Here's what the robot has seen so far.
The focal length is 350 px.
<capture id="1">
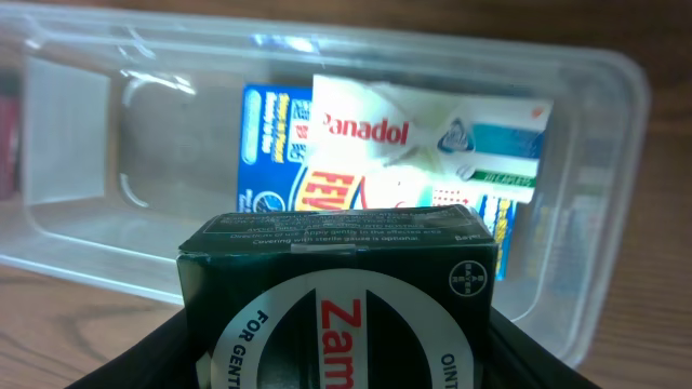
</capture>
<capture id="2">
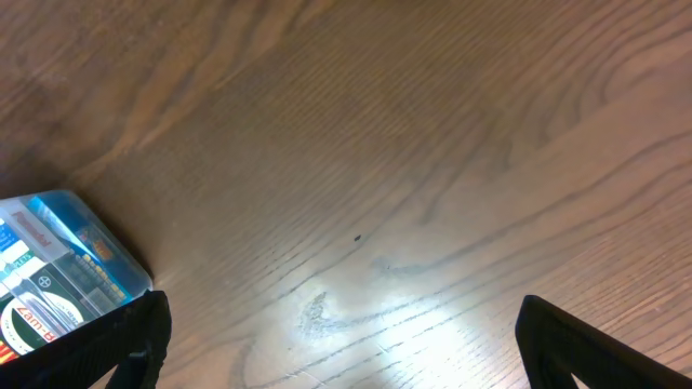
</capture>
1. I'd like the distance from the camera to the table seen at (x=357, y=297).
295 millimetres
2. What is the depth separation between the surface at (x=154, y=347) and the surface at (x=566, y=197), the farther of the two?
191 millimetres
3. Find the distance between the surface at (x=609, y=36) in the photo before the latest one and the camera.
210 millimetres
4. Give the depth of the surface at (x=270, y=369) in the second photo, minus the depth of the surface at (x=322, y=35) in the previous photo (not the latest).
68 millimetres
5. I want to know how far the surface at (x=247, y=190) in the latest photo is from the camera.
278 millimetres
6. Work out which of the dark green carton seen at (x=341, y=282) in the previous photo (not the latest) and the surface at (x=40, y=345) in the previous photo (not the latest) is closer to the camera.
The dark green carton seen at (x=341, y=282) in the previous photo (not the latest)
